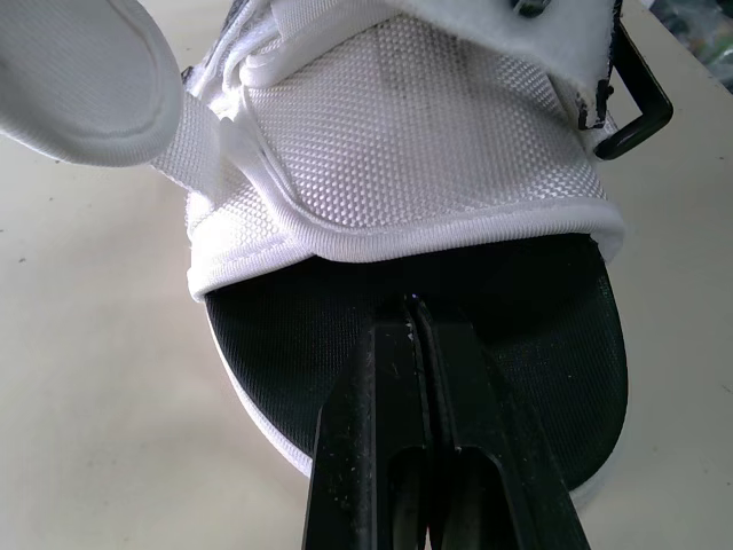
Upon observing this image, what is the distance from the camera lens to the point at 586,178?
0.305ft

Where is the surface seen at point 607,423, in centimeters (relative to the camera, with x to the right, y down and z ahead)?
(4.8, 3.0, 8.9)

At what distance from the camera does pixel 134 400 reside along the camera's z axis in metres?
0.114

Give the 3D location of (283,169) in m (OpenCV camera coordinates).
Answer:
(-0.018, -0.023, 0.096)

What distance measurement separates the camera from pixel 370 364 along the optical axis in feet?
0.222

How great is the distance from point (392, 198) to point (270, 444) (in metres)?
0.063

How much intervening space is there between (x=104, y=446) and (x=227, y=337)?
0.138 ft

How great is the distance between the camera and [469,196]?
0.088 m

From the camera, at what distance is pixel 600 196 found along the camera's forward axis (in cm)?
9.3

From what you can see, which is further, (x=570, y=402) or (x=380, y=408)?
(x=570, y=402)

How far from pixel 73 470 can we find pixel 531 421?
0.353 ft

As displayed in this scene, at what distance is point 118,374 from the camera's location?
0.387 feet

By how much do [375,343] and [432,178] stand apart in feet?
0.116

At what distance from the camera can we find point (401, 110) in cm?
9.1

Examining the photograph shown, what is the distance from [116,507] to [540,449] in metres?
0.098

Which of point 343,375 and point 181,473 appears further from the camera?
point 181,473

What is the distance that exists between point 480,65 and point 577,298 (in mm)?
55

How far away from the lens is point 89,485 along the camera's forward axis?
0.105 meters

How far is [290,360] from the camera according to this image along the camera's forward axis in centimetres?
10.2

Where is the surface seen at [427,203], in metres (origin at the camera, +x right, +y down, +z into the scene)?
(0.012, -0.014, 0.087)

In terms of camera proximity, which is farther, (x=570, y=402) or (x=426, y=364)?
(x=570, y=402)
